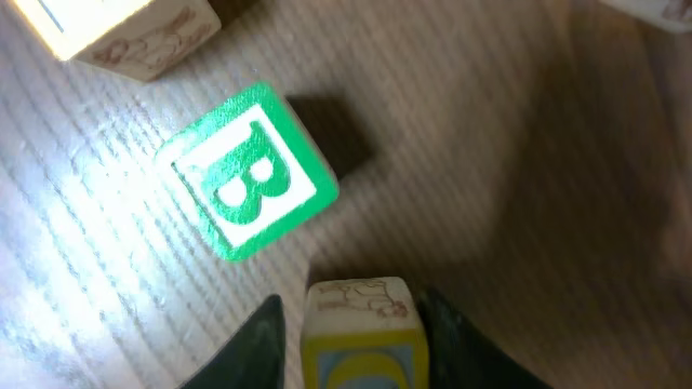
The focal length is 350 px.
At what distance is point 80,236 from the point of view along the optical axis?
0.106 meters

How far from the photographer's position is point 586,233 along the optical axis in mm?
112

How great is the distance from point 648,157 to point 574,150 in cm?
2.4

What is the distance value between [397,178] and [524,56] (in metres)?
0.052

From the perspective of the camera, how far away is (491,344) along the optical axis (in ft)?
0.210

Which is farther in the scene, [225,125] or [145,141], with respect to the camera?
[145,141]

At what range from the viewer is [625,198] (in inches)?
4.36

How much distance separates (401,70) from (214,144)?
59mm

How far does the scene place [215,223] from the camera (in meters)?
0.077

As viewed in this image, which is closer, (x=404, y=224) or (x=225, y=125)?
(x=225, y=125)

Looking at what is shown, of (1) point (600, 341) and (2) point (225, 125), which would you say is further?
(1) point (600, 341)

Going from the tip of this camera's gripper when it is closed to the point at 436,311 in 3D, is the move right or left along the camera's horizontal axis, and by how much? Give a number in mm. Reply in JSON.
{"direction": "right", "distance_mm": 21}

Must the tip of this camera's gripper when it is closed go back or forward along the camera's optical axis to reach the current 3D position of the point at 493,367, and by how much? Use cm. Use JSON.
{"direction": "back", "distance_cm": 3.8}

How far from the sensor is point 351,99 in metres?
0.103

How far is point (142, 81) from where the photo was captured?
3.87 inches

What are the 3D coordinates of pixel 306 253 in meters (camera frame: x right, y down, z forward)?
(-0.011, 0.019, 0.110)

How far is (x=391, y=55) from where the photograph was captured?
0.102 m

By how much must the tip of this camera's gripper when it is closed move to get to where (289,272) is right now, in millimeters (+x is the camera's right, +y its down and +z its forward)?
(-17, -10, 15)

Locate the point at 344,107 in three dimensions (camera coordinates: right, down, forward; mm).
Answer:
(1, -25, 104)

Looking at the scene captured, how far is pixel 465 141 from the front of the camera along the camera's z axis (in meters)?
0.106

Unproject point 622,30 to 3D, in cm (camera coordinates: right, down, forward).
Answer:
(8.3, -4.8, 10.4)

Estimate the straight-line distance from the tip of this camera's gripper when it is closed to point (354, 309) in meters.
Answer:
0.010

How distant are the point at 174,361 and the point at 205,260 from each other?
36 mm

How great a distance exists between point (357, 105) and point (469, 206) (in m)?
0.047

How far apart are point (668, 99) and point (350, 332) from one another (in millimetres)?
119
